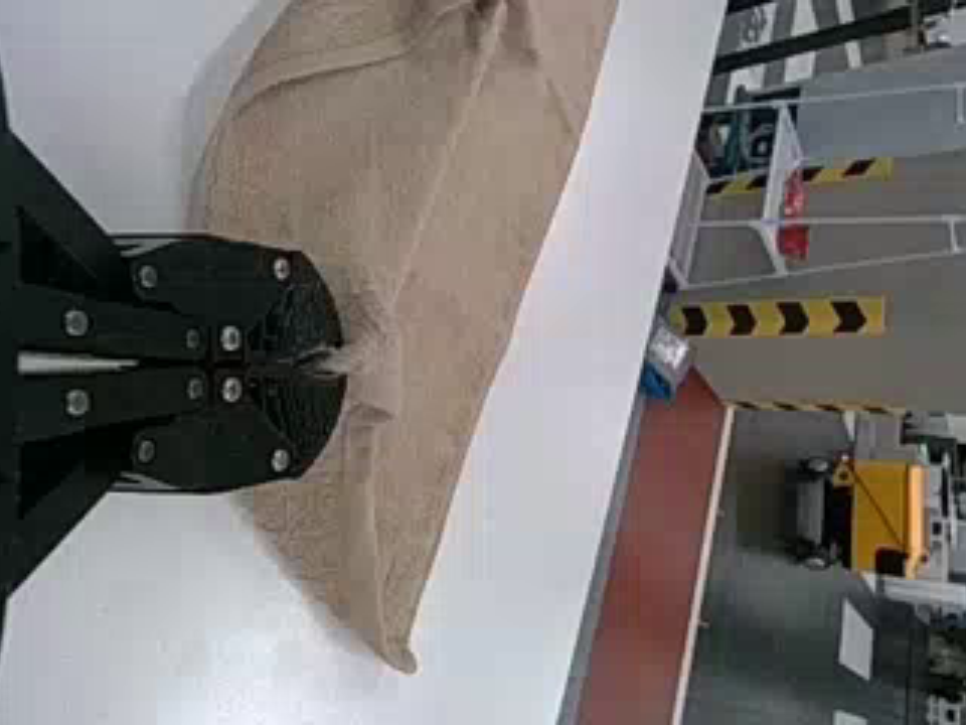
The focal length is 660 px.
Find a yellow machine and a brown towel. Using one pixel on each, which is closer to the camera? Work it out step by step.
Yellow machine: at (858, 515), depth ≈ 434.5 cm
Brown towel: at (387, 158), depth ≈ 35.5 cm
Depths: 35.5 < 434.5
Closer: brown towel
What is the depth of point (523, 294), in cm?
48.8
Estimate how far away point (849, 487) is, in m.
4.414
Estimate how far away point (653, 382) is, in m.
2.411
